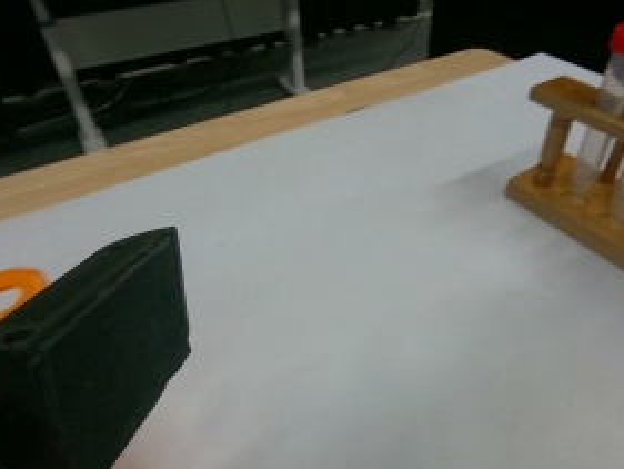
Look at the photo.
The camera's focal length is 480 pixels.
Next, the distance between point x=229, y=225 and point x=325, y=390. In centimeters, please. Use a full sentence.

Point x=229, y=225 and point x=325, y=390 are 14.3 cm apart.

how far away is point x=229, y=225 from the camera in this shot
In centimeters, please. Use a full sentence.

Seen from the camera, point x=229, y=225 lies at a depth of 33.5 cm.

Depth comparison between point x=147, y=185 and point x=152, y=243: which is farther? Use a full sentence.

Of point x=147, y=185 and point x=152, y=243, the camera is farther from point x=147, y=185.

